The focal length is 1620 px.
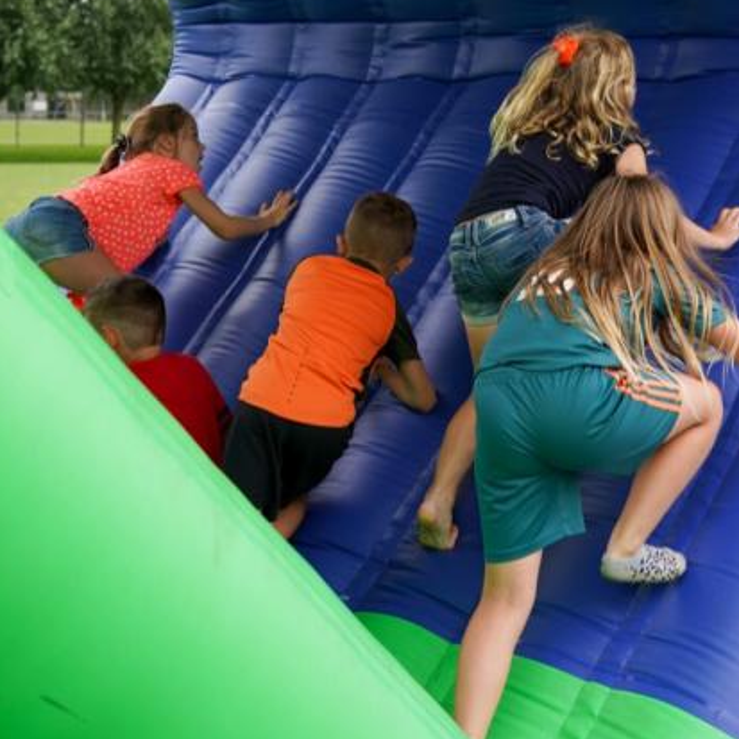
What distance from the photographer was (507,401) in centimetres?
253

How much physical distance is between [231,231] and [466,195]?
2.29 feet

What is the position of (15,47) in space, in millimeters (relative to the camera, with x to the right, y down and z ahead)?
(-5608, -5094, 25491)

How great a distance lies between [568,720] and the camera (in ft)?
8.54

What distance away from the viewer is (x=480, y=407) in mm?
2574

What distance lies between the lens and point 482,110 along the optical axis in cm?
412

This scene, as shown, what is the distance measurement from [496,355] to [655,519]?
0.40m

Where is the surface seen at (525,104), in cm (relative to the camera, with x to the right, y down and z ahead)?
(30, -52, 315)

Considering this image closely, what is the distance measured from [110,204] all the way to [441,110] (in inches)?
35.7

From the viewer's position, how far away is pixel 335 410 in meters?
3.24

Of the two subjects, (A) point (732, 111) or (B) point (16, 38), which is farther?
(B) point (16, 38)

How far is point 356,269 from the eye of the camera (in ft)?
11.0

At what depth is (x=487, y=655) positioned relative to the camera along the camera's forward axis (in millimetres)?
2581

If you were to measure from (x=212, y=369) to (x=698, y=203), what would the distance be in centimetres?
130

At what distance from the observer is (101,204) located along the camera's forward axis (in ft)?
13.7

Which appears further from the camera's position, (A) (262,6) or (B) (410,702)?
(A) (262,6)

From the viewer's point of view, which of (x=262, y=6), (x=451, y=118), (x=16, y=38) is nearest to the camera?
(x=451, y=118)

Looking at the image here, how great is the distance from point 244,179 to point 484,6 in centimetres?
89

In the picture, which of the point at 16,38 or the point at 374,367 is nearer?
the point at 374,367

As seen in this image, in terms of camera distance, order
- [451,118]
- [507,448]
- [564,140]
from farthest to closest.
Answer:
[451,118] → [564,140] → [507,448]

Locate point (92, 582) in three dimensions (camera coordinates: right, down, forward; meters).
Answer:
(-0.29, 0.22, 1.71)

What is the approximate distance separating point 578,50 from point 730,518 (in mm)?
949

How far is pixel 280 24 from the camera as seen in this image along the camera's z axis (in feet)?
16.9
